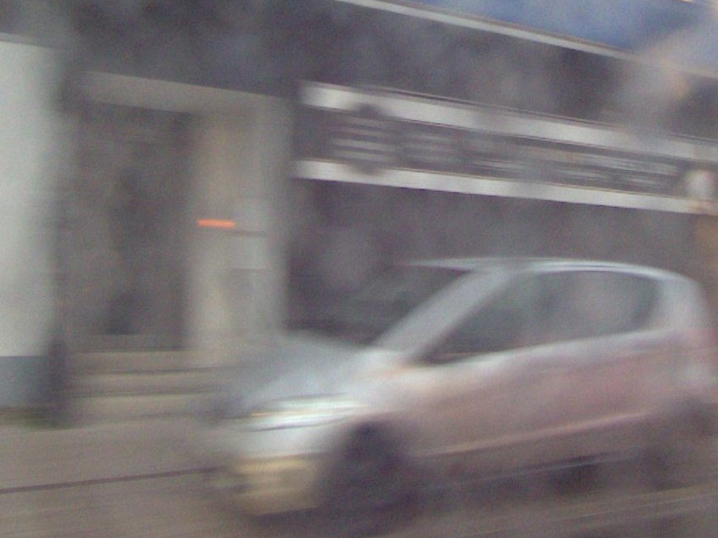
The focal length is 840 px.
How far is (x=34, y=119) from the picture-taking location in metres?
8.22

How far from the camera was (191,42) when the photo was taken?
25.8 ft

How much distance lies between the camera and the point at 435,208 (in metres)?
9.17

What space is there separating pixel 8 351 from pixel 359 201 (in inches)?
144

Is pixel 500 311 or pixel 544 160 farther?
pixel 544 160

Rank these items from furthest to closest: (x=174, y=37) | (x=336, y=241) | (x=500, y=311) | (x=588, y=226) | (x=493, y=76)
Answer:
(x=588, y=226) > (x=493, y=76) > (x=336, y=241) > (x=174, y=37) > (x=500, y=311)

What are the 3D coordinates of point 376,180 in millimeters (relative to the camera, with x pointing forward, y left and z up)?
(8673, -188, 889)

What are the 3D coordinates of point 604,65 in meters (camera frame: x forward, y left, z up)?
(10.21, -3.04, 2.42)

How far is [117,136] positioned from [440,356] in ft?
16.9

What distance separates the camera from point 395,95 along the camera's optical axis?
873cm

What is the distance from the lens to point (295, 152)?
27.4 ft

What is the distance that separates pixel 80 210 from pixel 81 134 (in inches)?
25.2

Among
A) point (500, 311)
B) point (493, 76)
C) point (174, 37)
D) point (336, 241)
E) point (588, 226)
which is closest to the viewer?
point (500, 311)

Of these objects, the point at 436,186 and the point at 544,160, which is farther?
the point at 544,160

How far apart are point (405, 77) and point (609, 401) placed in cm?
450

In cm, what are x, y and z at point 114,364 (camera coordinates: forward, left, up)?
(852, 243, -92)

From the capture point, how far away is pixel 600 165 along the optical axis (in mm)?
10075

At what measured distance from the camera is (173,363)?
8.85 metres

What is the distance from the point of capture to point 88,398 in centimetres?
803

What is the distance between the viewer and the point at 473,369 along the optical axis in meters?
5.15

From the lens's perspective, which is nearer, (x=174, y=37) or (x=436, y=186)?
(x=174, y=37)

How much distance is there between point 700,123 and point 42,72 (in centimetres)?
814

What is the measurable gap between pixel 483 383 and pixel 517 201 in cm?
481
